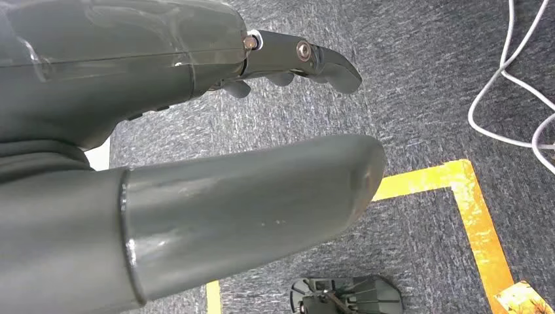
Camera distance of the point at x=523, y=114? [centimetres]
47.7 centimetres.

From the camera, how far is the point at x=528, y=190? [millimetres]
451 millimetres.

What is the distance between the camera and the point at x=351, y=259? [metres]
0.569 metres.

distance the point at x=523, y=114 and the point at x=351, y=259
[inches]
15.7 inches.

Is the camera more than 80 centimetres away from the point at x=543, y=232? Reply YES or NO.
NO.

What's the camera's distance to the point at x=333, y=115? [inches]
25.7 inches.

